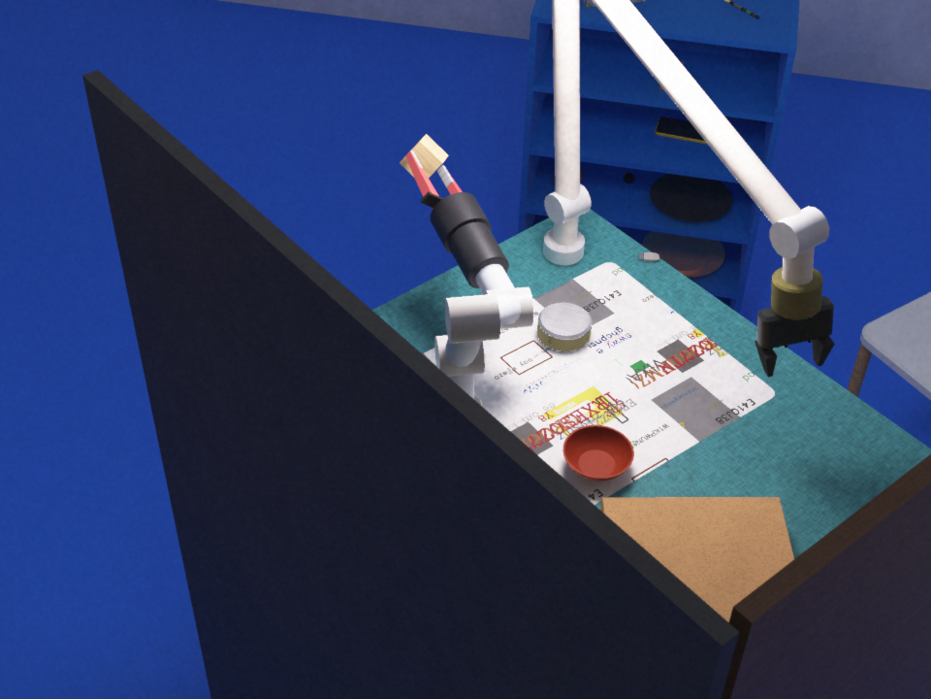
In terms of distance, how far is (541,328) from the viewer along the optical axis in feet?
6.902

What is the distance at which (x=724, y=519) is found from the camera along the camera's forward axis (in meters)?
1.816

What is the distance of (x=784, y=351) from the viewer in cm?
212.2

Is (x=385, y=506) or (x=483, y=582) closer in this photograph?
(x=483, y=582)

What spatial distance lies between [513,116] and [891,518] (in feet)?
10.624

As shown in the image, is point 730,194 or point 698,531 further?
point 730,194

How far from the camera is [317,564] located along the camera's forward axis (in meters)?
1.700

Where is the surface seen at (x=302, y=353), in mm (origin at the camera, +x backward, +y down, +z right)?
(-1434, 5, -174)

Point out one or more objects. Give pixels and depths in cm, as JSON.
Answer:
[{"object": "bowl", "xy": [597, 452], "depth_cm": 195.5}, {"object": "can", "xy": [563, 327], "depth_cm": 210.1}]

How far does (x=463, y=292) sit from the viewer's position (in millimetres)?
2209

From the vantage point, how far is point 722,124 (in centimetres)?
180.5

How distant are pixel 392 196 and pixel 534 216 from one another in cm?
55.2

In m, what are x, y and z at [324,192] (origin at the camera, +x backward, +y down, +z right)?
(-3.947, -0.459, -0.414)

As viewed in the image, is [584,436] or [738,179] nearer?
[738,179]

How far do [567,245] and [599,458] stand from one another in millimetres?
448

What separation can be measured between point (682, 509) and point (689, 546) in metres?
0.063

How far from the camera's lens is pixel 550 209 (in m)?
2.208

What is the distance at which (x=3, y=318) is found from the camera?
3.531 metres
